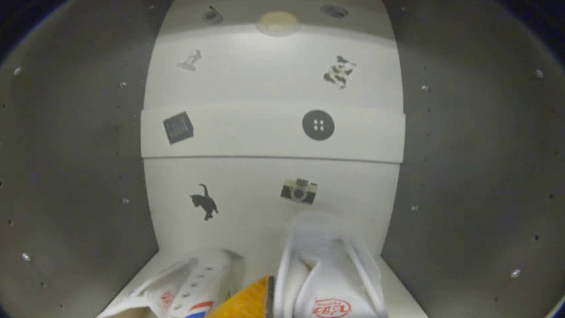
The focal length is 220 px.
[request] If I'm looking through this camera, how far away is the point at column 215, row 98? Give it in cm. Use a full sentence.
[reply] The scene depth at the point at column 215, row 98 is 24.3 centimeters.
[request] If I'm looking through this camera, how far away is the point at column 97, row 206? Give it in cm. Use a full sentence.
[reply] The scene depth at the point at column 97, row 206 is 15.5 centimeters.
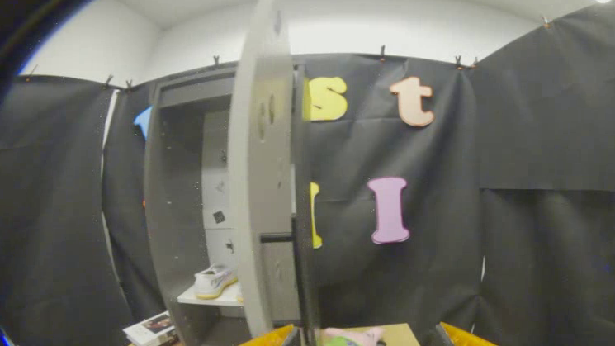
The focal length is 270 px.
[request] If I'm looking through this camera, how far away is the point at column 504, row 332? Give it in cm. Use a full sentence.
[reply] The scene depth at the point at column 504, row 332 is 65.9 centimeters.
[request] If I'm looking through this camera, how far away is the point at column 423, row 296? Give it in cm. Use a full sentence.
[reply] The scene depth at the point at column 423, row 296 is 95.1 centimeters.
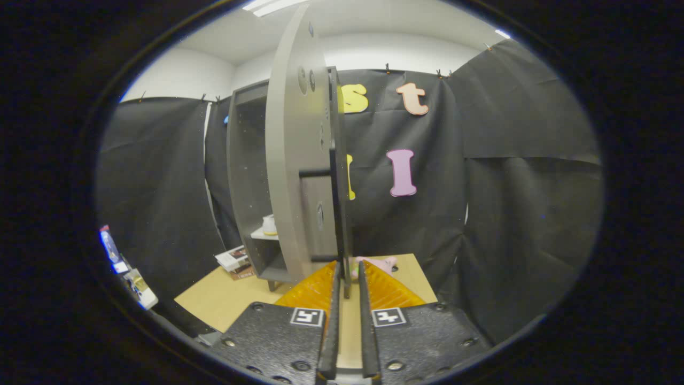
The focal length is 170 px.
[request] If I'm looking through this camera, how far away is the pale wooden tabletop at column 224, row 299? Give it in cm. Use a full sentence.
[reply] The scene depth at the pale wooden tabletop at column 224, row 299 is 49.1 centimeters.
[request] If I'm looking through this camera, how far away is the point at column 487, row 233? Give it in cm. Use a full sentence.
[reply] The scene depth at the point at column 487, row 233 is 70.7 centimeters.
